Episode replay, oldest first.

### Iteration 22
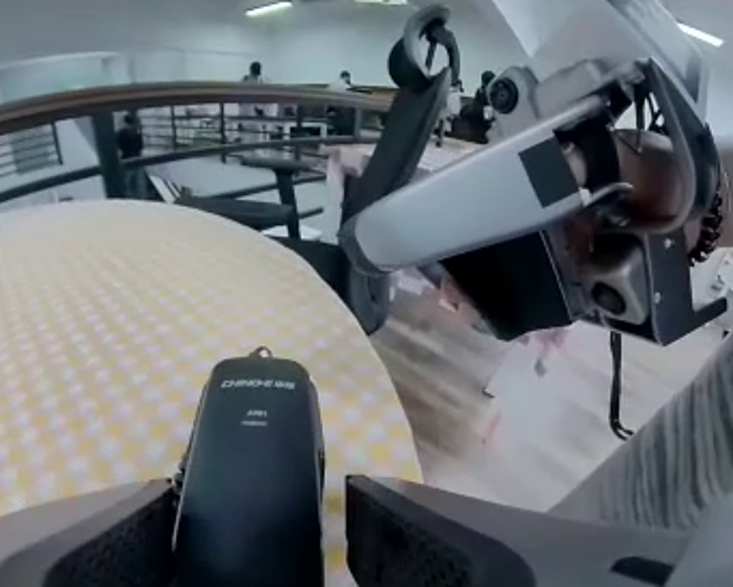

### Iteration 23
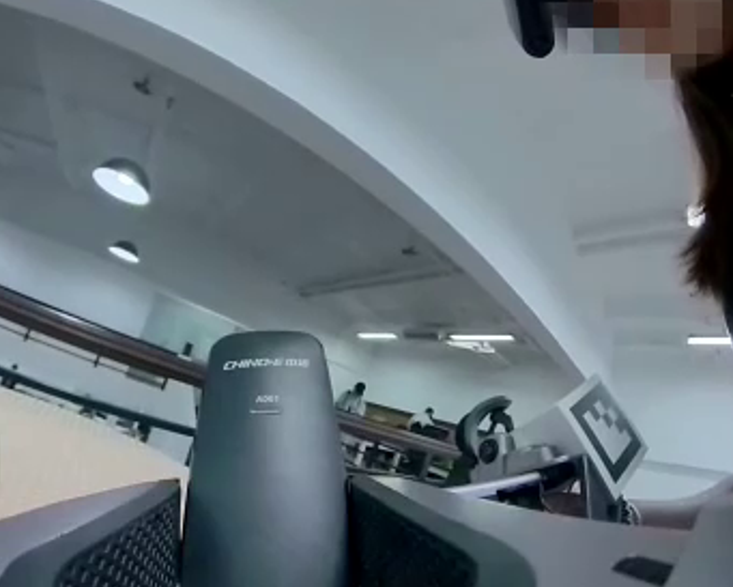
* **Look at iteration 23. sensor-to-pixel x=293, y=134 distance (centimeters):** 146.7
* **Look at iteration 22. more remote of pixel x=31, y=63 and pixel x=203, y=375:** pixel x=31, y=63
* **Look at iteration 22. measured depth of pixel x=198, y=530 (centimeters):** 8.0
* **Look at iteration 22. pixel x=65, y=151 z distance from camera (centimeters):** 386.9
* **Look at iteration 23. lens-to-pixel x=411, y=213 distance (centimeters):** 191.7
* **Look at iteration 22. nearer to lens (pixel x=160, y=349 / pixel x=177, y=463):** pixel x=177, y=463
